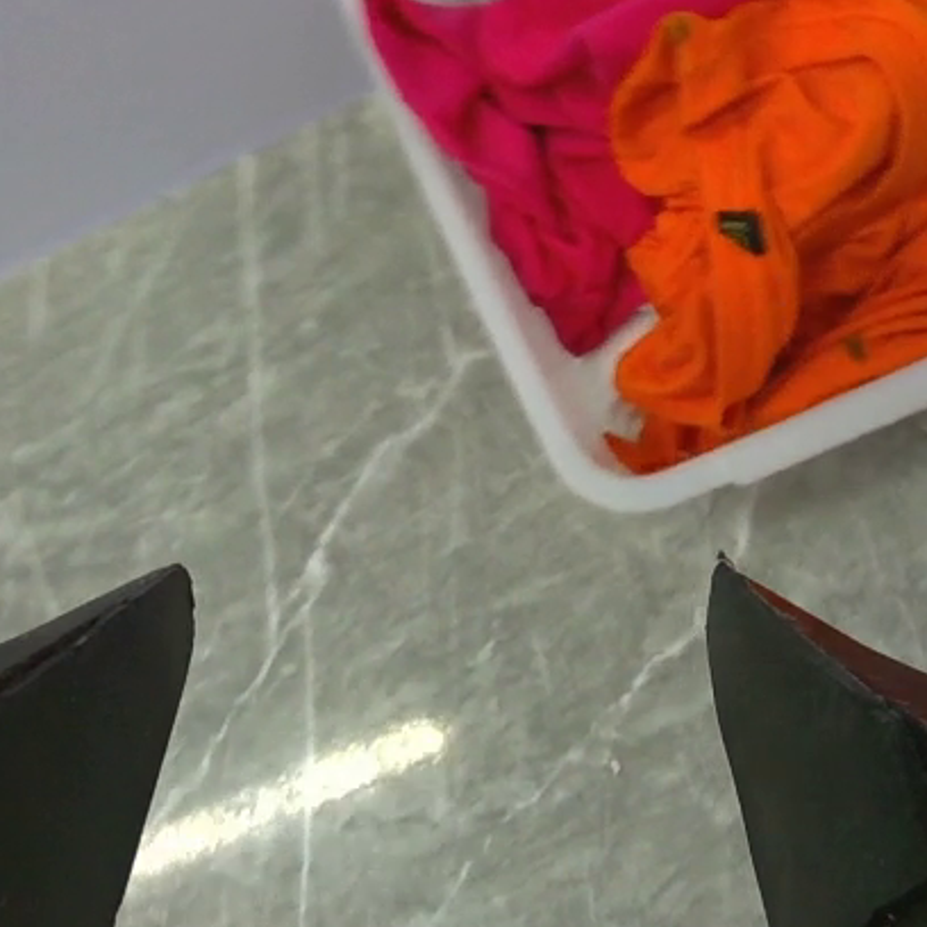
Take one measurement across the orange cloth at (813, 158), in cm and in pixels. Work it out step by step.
Actual size ≈ 15.0 cm
Opposite edges: (751, 4), (898, 366)
Size in pixels = √((898 - 751)² + (366 - 4)²) = 391 px
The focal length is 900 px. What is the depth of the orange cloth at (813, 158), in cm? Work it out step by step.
Depth = focal length · actual size / size in pixels = 900 · 15.0 / 391 = 34.5 cm
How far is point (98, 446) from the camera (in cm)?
53.0
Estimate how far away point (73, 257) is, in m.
0.570
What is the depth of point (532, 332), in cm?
39.5
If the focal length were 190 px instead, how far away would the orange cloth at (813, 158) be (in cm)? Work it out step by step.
Depth = focal length · actual size / size in pixels = 190 · 15.0 / 391 = 7.3 cm
